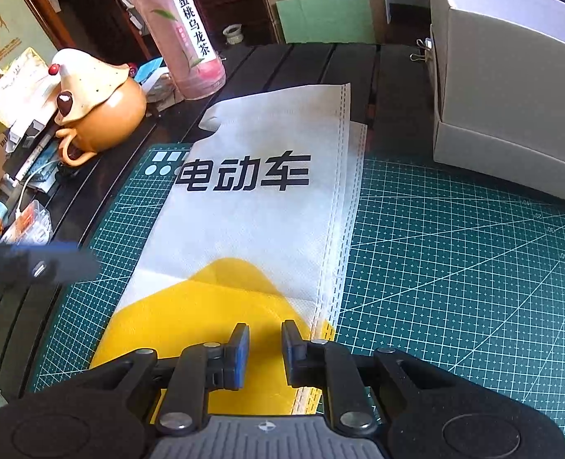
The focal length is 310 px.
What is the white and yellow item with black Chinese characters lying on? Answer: It is lying on a green mat marked with a grid.
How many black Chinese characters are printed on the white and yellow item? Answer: Three characters
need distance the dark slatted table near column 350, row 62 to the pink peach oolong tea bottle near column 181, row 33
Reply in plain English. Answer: Straight-line distance, the dark slatted table near column 350, row 62 to the pink peach oolong tea bottle near column 181, row 33: 0.197 m.
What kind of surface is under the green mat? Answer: The mat lies on a dark table made of wooden-looking slats.
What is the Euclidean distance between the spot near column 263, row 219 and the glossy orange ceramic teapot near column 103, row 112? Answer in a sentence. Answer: The distance separating the spot near column 263, row 219 and the glossy orange ceramic teapot near column 103, row 112 is roughly 0.232 m.
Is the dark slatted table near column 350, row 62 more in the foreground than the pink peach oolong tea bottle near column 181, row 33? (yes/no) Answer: No.
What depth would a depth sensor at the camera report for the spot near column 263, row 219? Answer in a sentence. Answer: Looking through the camera, the spot near column 263, row 219 is about 0.213 m away.
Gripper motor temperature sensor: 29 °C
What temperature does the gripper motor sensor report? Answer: The gripper motor sensor reports 29 °C.
